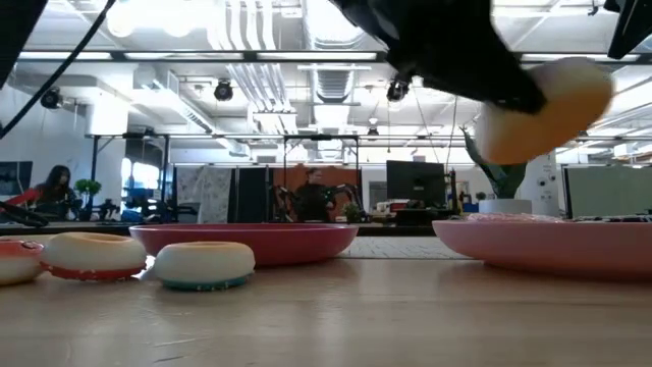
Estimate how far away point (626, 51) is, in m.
0.307
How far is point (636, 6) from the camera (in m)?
0.266
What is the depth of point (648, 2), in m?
0.262
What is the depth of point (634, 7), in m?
0.267
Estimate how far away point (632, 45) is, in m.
0.305
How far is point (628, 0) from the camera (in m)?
0.312
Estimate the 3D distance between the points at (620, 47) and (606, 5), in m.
0.094
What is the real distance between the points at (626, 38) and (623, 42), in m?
0.004
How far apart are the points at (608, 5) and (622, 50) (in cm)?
9.5
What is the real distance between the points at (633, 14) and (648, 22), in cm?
1.3
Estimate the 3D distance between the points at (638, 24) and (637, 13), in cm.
0.9
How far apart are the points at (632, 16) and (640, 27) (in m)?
0.010
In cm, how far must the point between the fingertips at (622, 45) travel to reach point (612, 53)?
2.0
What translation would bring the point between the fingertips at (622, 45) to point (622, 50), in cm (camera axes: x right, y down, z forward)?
1.4, -0.2, 1.6
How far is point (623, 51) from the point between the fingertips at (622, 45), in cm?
2.1
